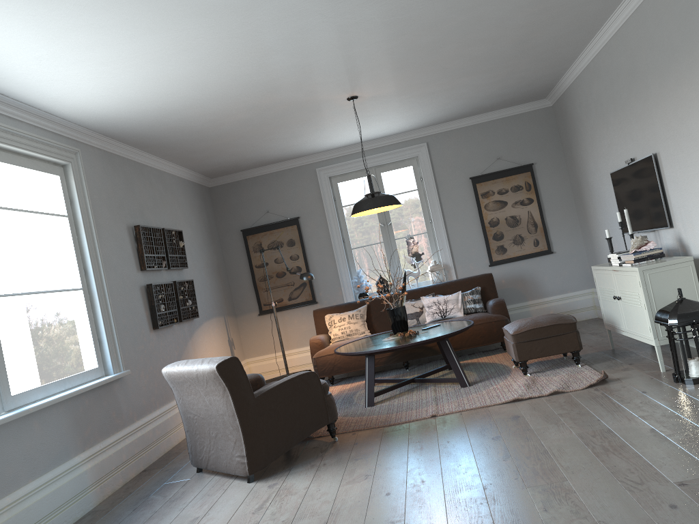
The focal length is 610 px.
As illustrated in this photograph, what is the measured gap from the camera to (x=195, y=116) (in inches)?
203

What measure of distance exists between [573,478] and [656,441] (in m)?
0.56

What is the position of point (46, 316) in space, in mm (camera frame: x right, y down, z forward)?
(-11481, 2228, 22906)

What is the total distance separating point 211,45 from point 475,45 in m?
2.21

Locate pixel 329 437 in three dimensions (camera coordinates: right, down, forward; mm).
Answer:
(-148, 1320, 4447)

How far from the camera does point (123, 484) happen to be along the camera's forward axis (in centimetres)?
436

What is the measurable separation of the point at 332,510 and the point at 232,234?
5302 mm

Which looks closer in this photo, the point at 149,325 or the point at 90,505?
the point at 90,505

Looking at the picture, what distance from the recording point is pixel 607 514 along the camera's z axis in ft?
7.82

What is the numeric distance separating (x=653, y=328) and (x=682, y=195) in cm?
105

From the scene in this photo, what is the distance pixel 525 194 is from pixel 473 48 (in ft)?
9.46

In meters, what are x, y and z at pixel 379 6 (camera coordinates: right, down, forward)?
(0.19, -1.57, 3.78)

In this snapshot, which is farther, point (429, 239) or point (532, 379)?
point (429, 239)

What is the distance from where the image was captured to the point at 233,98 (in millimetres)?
4922

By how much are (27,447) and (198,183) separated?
4.48m

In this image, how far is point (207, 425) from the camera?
403 cm

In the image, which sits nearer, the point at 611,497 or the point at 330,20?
the point at 611,497

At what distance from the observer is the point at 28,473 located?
3.49 meters

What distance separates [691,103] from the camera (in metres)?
4.08

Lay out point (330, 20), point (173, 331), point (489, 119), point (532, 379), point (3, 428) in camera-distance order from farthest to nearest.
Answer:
point (489, 119) > point (173, 331) > point (532, 379) > point (330, 20) > point (3, 428)

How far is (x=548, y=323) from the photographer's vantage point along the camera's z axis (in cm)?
492

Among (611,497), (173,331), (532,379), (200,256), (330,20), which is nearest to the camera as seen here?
(611,497)

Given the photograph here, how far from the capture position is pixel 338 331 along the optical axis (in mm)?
6863
